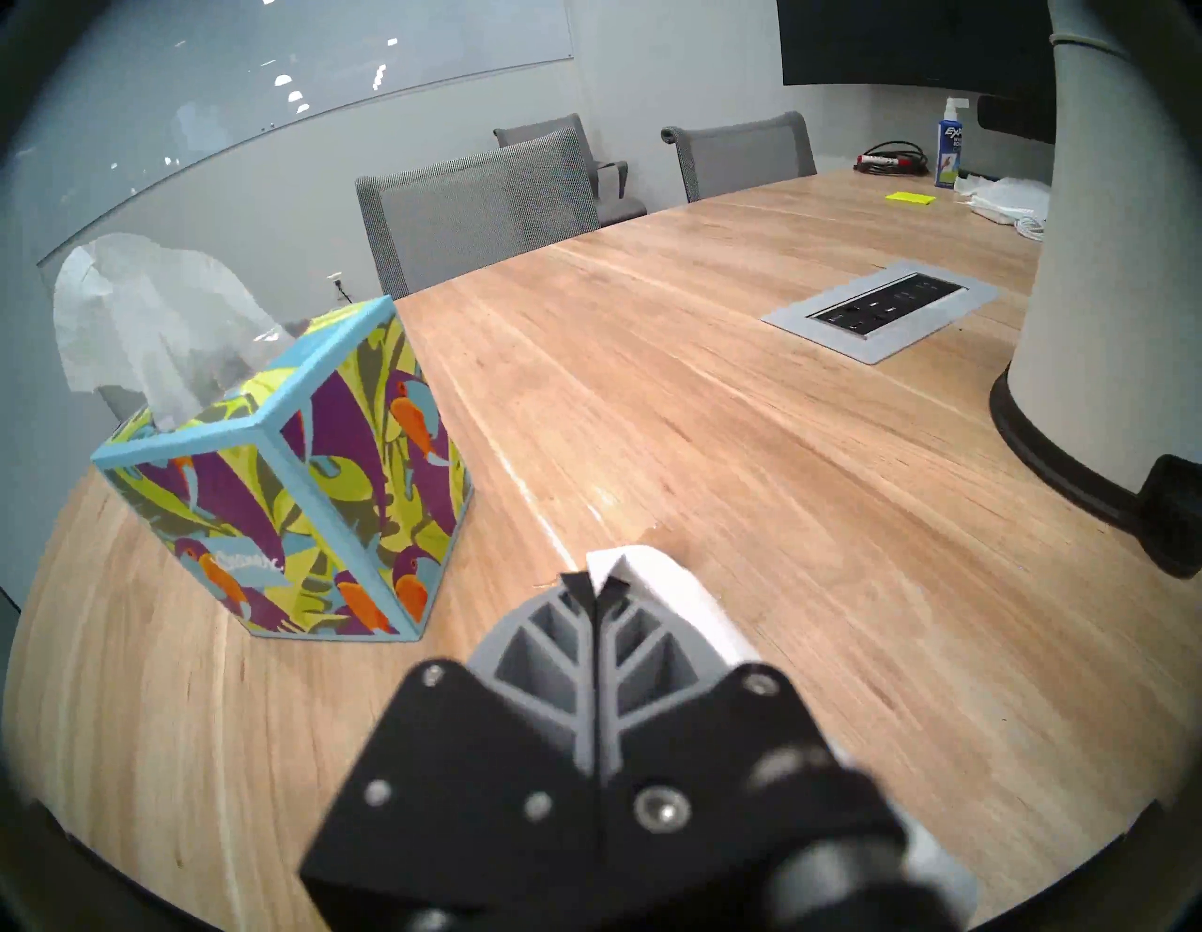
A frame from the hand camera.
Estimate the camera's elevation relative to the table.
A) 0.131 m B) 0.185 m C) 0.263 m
B
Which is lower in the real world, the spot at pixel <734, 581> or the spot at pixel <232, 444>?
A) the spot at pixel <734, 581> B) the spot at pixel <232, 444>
A
